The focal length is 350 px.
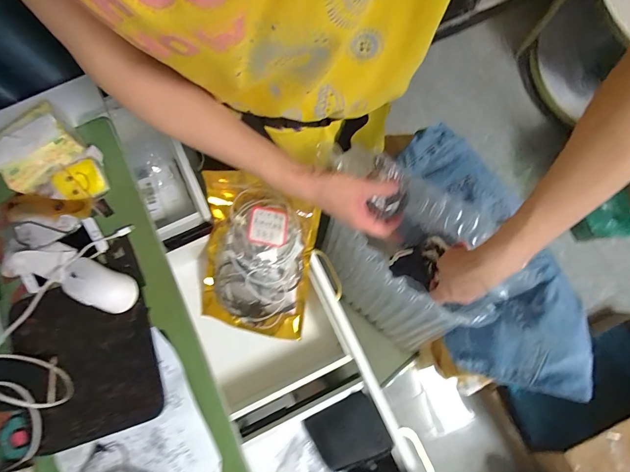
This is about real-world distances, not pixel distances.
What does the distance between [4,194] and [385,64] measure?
0.674 m

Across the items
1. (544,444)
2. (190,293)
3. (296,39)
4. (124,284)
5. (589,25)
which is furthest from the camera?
(589,25)

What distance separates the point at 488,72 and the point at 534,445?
1421 millimetres

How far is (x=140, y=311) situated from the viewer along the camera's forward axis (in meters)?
0.559

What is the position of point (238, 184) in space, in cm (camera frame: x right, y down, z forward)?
(-12.0, -8.1, 55.8)

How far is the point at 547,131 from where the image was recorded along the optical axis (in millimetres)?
1438

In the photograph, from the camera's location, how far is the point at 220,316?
66.2 centimetres

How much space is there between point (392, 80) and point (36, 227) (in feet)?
1.899

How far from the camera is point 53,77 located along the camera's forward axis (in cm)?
76.7

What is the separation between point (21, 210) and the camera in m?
0.555

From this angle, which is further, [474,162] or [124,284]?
[124,284]

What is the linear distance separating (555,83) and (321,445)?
1573mm

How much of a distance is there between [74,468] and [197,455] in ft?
0.592

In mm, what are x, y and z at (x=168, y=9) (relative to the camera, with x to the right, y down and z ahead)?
(-89, -138, 216)

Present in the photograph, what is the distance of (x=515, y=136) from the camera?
148.5 centimetres

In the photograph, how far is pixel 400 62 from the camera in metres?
0.295

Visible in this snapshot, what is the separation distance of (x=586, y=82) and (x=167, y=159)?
4.940 feet

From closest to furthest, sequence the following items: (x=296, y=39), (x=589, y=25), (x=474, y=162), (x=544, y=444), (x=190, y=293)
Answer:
(x=296, y=39) → (x=474, y=162) → (x=190, y=293) → (x=544, y=444) → (x=589, y=25)

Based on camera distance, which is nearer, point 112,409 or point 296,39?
point 296,39

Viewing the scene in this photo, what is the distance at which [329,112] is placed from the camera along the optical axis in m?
0.358

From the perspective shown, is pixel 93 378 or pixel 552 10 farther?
pixel 552 10

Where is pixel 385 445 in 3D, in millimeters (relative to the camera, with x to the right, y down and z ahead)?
(109, 325, 548)

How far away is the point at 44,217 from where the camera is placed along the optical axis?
55.9 centimetres
